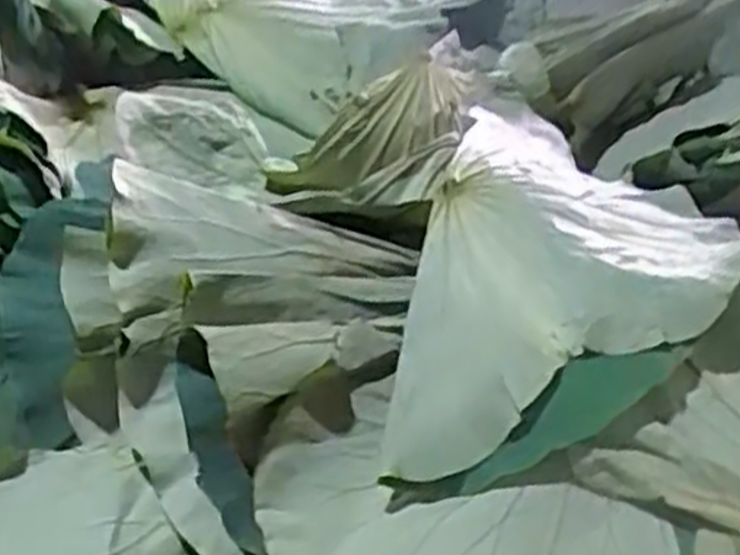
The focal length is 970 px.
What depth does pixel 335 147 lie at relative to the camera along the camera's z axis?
2.953 feet

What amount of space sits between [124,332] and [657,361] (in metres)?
0.386

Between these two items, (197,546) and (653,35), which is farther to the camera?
(653,35)

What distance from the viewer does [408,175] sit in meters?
0.865

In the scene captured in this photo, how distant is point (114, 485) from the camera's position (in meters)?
0.702

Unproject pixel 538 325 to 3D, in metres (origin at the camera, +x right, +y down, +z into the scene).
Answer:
(0.121, 0.034, 0.701)

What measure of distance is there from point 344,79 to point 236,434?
2.082ft

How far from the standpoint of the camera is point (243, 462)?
706 mm

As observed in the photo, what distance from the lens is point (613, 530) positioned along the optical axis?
63.4 centimetres

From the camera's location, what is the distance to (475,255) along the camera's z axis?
0.749m

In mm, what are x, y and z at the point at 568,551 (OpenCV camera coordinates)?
(126, 174, 624)

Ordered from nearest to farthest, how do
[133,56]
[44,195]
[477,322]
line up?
[477,322]
[44,195]
[133,56]

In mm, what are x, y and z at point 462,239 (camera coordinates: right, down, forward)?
(72, -30, 763)

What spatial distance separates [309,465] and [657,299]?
285 millimetres

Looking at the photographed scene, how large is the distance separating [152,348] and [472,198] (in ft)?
0.929

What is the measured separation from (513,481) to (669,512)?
0.102 m

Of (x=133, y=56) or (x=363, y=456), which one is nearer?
(x=363, y=456)

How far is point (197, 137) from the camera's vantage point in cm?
94.9

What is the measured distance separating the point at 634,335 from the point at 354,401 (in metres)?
0.217

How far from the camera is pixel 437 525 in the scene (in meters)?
0.663

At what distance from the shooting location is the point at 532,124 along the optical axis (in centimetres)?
98.0

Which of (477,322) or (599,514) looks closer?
(599,514)

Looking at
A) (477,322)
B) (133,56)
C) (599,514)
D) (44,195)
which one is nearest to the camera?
(599,514)
